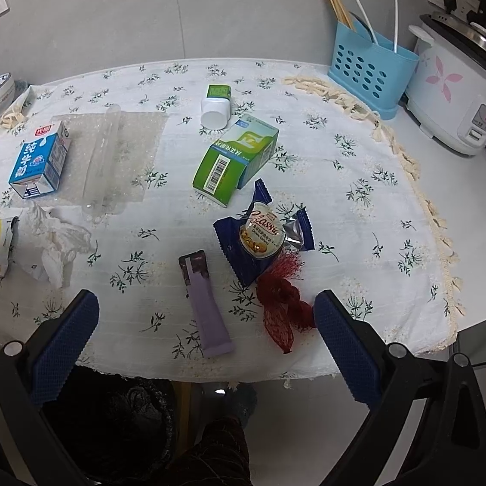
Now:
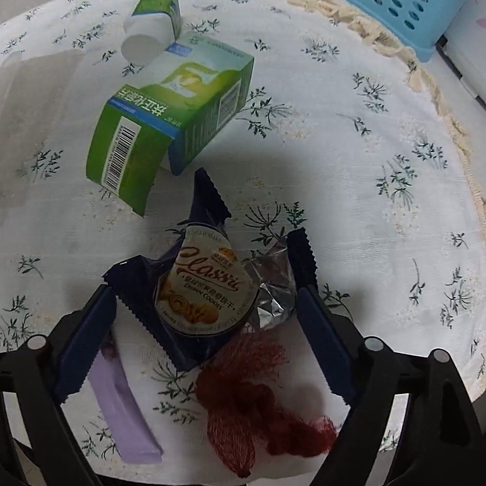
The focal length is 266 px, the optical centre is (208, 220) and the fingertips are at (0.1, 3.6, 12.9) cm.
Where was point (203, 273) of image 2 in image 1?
[261, 223]
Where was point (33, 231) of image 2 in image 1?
[150, 215]
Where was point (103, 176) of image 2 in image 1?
[205, 184]
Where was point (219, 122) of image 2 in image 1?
[261, 163]
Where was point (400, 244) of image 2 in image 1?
[362, 224]
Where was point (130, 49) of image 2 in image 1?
[207, 119]
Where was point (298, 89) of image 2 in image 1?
[301, 146]
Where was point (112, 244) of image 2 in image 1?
[205, 221]
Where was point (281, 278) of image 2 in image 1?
[296, 234]
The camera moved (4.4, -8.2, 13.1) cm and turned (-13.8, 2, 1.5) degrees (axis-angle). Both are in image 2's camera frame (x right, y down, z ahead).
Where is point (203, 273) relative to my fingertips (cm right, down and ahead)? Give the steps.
In image 1: (261, 223)
Lens distortion: small
Corrected for the turn = (261, 223) rotated by (13.8, -2, -1.5) degrees = (252, 157)
Shift in y = 157 - 273 = -116 px
Pixels from centre = 157 - 220 = -63 px
Depth = (focal length · move down - pixels from centre · move ahead) / shift = (266 · (-8.2) - (-63) · 13.1) / (-116) = (-2181.2 - (-825.3)) / (-116) = -1355.9 / (-116) = 11.7 cm
Right of the camera = (x - centre x) · depth / focal length = (203 - 208) · 11.7 / 266 = -0.2 cm
Down from the camera = (y - centre y) · depth / focal length = (273 - 220) · 11.7 / 266 = 2.3 cm
Offset = (right, down, depth) - fingertips = (-0.2, 2.3, 11.7) - (0.1, 3.6, 12.9) = (-0.3, -1.3, -1.2) cm
Between the fingers? maybe
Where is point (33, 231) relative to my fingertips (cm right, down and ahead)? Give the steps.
In image 1: (150, 215)
Lens distortion: too large to triangulate
Estimated depth ≈ 15.4 cm
Right of the camera ≈ -12.0 cm
Down from the camera ≈ 0.8 cm
Offset = (right, down, depth) - fingertips = (-12.0, 0.8, 15.4) - (0.1, 3.6, 12.9) = (-12.1, -2.8, 2.5) cm
Between the fingers? no
